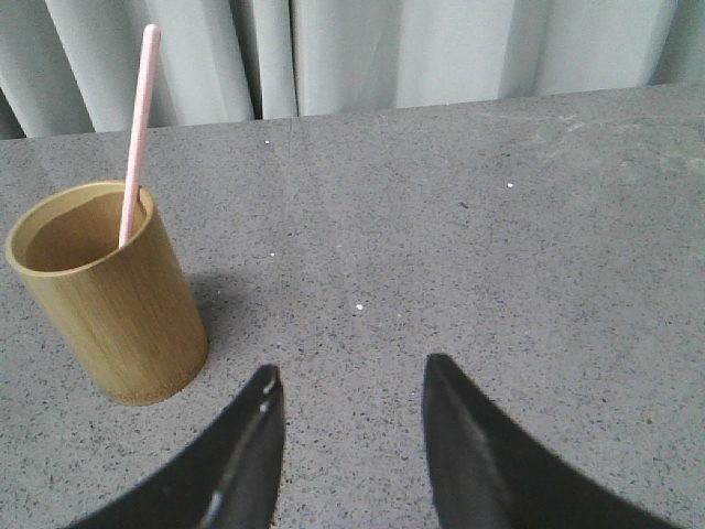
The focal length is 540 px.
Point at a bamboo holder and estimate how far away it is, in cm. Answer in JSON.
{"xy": [121, 305], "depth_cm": 30.0}
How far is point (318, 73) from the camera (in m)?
0.609
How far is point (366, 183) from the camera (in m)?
0.537
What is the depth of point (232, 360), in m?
0.388
